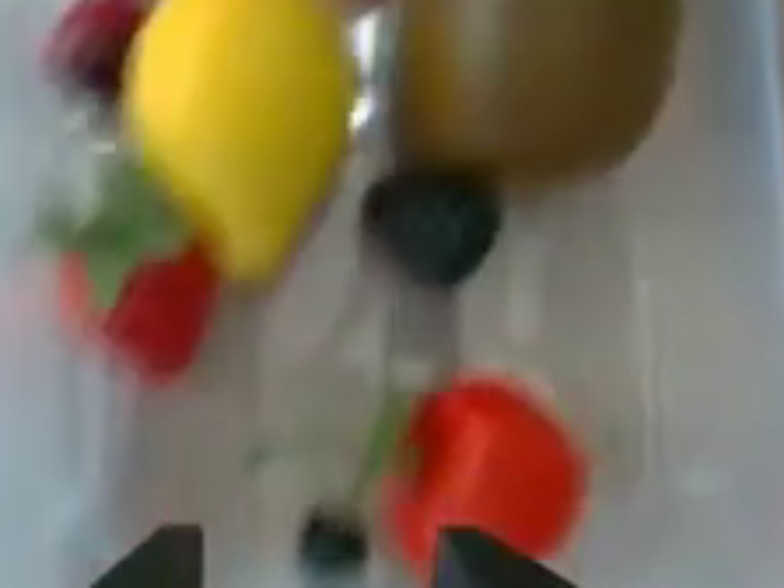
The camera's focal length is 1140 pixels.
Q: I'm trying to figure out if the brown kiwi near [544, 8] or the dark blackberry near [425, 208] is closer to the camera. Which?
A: The closer one is the brown kiwi.
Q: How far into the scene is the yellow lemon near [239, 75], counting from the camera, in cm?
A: Depth: 20.5 cm.
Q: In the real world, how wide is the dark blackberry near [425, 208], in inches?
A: That'd be about 1.0 in.
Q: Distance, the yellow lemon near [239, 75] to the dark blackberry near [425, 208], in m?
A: 0.046 m or so.
